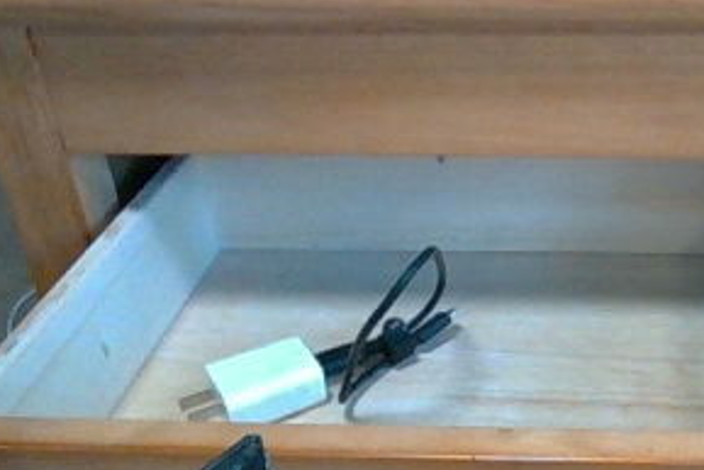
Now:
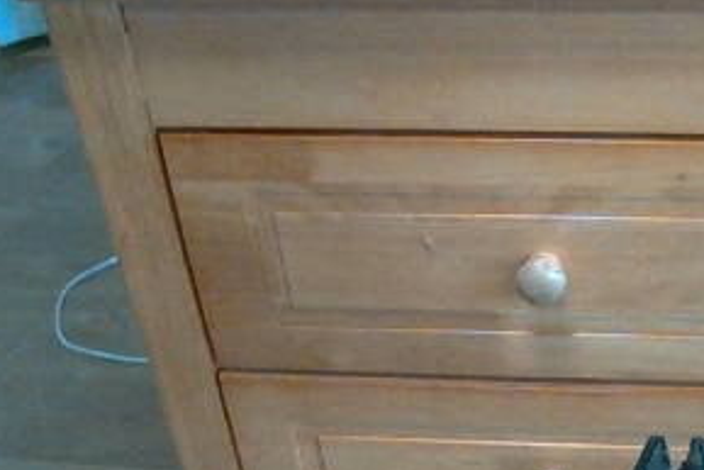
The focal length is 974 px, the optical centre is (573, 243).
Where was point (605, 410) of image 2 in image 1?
hidden
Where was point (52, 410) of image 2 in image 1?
out of view
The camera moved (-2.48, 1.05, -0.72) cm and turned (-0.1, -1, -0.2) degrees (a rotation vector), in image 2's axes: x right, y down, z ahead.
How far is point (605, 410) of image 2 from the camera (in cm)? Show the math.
Match in image 1: hidden, so can't triangulate
Depth by eye ≈ 53.7 cm
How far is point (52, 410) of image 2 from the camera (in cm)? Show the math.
Match in image 1: out of view, so can't triangulate
Depth by eye ≈ 90.1 cm
